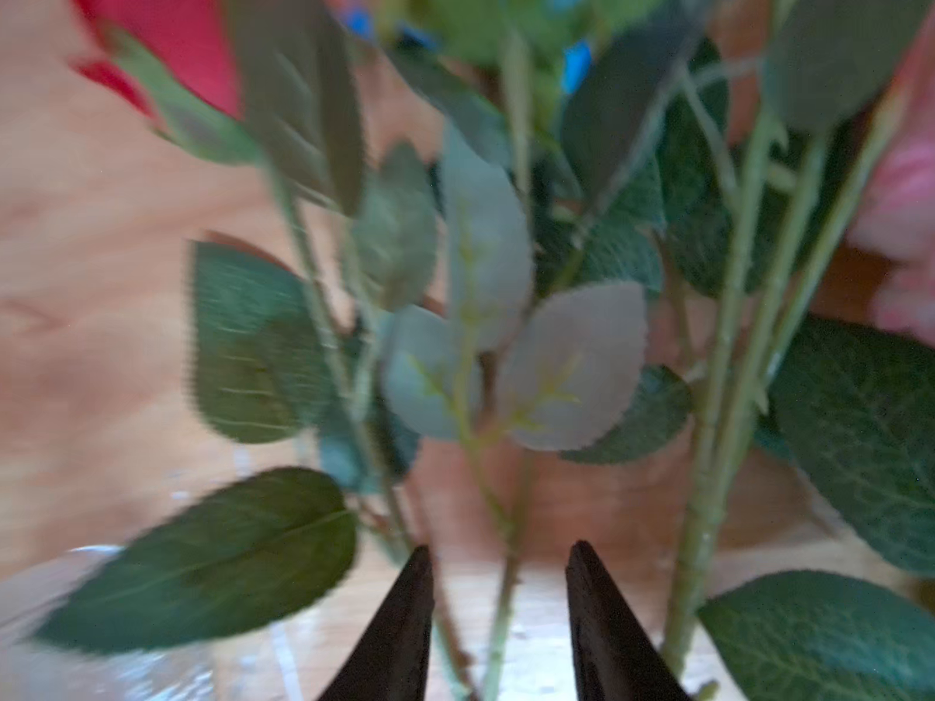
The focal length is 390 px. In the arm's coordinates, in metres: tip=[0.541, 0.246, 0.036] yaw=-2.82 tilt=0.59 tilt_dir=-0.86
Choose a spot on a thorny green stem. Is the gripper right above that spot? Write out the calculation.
Thorny green stem: at (397, 541)
Where the gripper would land: (510, 541)
Error right in the picture ≈ -0.033 m
Error up in the picture ≈ -0.003 m
Picture right, in the arm's axes = (cos(yaw), sin(yaw)) = (cos(-2.82), sin(-2.82)) = (-0.949, -0.316)
Picture up, in the arm's axes = (-sin(yaw), cos(yaw)) = (0.316, -0.949)
Move = error right × picture right + error up × picture up = -0.033 × (-0.949, -0.316) + (-0.003) × (0.316, -0.949) = (0.030, 0.013) m
Target = tip + move = (0.541, 0.246) + (0.030, 0.013) = (0.571, 0.259) m
Length of the move = √(0.030² + 0.013²) = 0.033 m
Lined up (within 0.02 m)? 0.033 ≥ 0.02, so no
